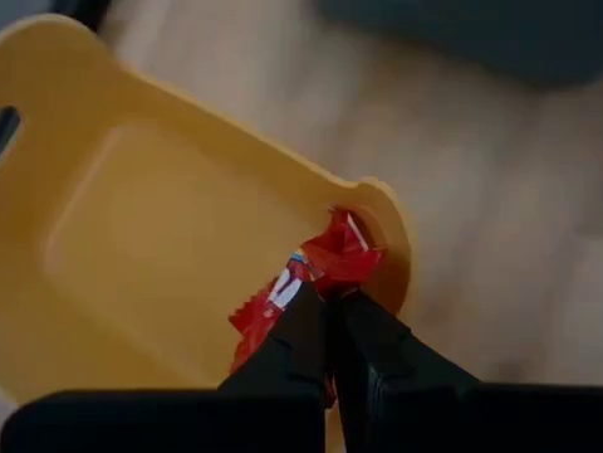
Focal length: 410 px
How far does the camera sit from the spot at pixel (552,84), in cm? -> 15.4 cm
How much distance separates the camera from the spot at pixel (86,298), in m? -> 0.175 m
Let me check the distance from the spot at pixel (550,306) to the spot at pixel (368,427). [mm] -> 102 mm
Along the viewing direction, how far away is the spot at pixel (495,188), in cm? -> 15.1 cm
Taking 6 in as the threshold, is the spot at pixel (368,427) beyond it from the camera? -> No
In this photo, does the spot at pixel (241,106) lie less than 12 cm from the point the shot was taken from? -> No
